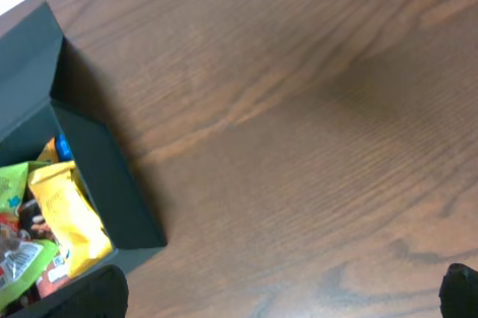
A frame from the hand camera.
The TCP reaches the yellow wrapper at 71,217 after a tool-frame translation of 7.8 inches left, 3.9 inches down and 7.4 inches forward.
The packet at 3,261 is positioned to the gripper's left.
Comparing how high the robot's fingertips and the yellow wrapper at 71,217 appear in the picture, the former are lower.
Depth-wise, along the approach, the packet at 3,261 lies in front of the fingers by 6.6 inches.
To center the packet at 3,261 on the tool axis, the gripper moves 10.2 inches left and 5.3 inches down.
